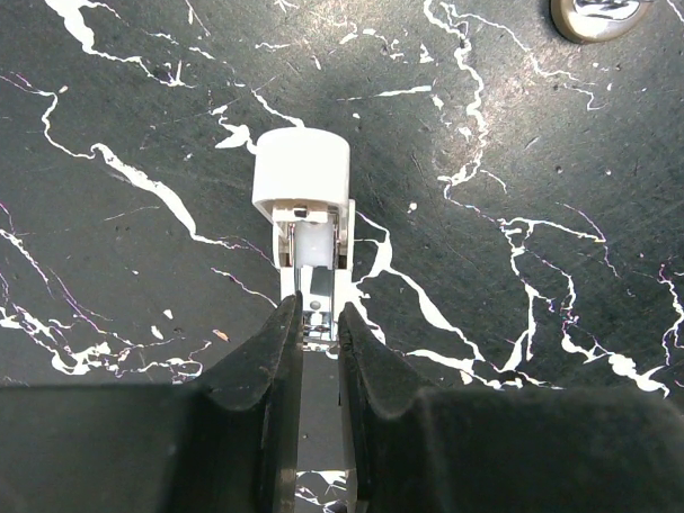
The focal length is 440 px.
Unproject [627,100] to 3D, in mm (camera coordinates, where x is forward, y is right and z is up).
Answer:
(152, 97, 53)

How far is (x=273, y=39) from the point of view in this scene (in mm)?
146

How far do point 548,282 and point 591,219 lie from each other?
0.029 m

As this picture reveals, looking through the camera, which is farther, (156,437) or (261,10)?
(261,10)

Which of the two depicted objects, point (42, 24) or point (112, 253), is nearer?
point (42, 24)

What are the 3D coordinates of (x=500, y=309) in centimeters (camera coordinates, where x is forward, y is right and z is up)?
(18.3, 6.5, -2.2)

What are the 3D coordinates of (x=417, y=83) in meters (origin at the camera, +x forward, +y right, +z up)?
(0.151, 0.026, 0.059)

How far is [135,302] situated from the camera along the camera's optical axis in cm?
18.5

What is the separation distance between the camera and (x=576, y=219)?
168 mm

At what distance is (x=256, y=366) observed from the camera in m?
0.088

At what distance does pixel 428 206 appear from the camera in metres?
0.167

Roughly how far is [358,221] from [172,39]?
0.090 m

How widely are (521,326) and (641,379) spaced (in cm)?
6.2

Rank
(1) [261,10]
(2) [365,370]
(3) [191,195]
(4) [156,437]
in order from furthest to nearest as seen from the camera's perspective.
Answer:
1. (3) [191,195]
2. (1) [261,10]
3. (2) [365,370]
4. (4) [156,437]

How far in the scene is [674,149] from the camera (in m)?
0.157

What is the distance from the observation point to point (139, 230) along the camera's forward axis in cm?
17.3

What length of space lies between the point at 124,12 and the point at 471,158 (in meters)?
0.129

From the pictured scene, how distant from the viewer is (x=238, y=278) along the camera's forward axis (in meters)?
0.180

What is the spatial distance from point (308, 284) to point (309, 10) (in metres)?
0.092

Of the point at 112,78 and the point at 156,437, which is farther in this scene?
the point at 112,78

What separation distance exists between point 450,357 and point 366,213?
0.246ft

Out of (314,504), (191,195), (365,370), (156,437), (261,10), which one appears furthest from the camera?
(314,504)

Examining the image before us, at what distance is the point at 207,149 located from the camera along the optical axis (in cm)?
16.0
